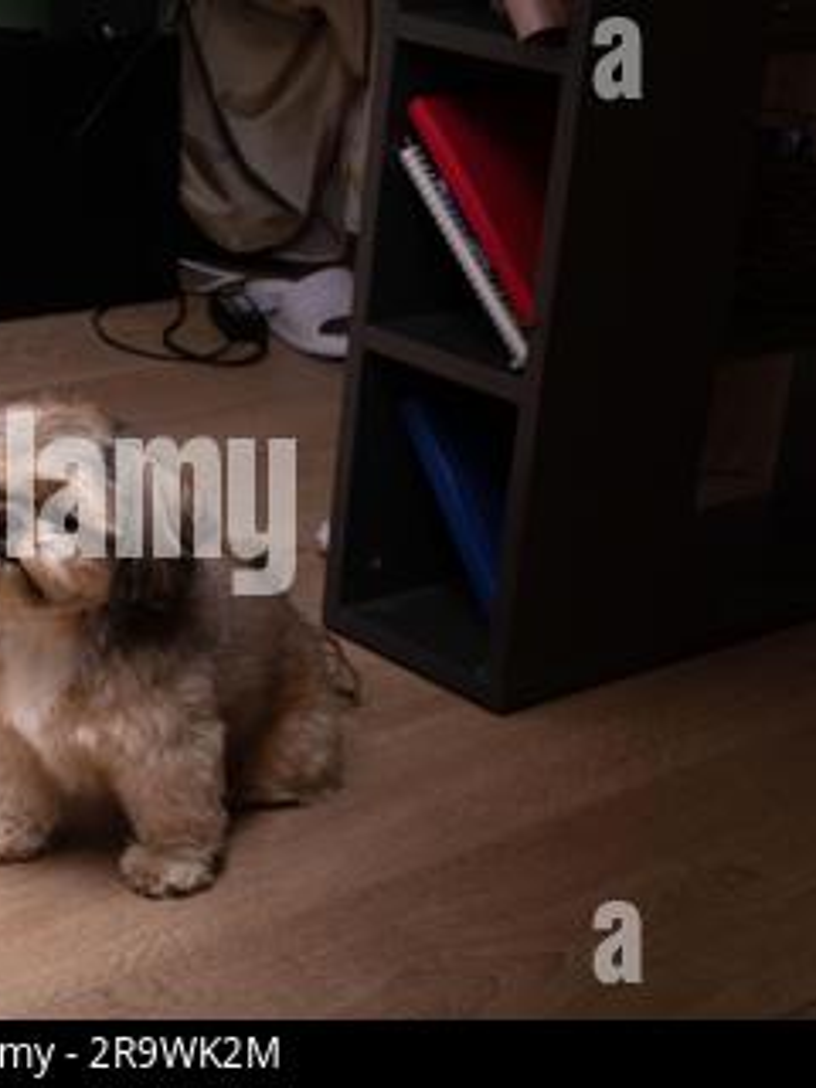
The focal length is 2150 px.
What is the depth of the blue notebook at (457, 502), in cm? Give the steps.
Edge pixels: (408, 394), (493, 601)
True span ~ 21.0 cm
Span in pixels = sqrt((493 - 408)**2 + (601 - 394)**2) = 224 px
Depth = focal length * true span / span in pixels = 2150 * 21.0 / 224 = 201.6 cm
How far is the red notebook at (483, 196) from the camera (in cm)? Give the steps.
Edge pixels: (412, 97), (536, 314)
True span ~ 22.0 cm
Span in pixels = sqrt((536 - 412)**2 + (314 - 97)**2) = 250 px
Depth = focal length * true span / span in pixels = 2150 * 22.0 / 250 = 189.2 cm
